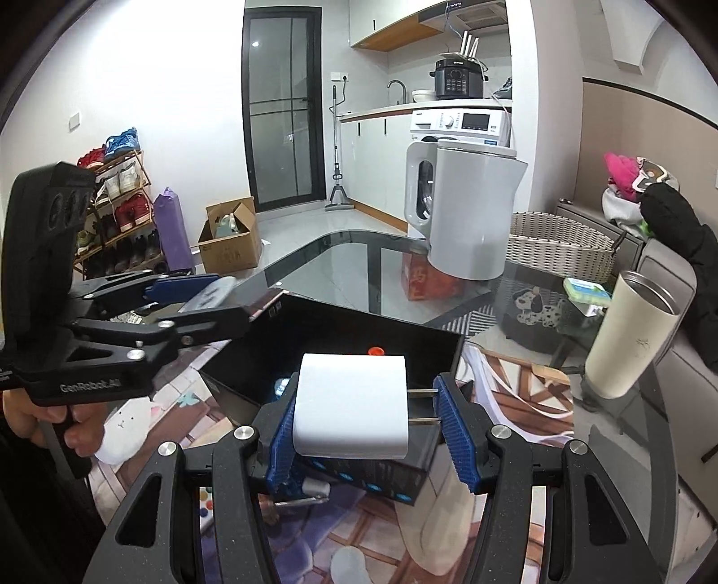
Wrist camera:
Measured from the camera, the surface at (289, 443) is 0.09 metres away.
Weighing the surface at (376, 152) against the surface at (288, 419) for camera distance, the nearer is the surface at (288, 419).
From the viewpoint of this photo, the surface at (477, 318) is 0.35 metres away.
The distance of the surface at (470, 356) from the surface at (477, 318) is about 0.08 metres.
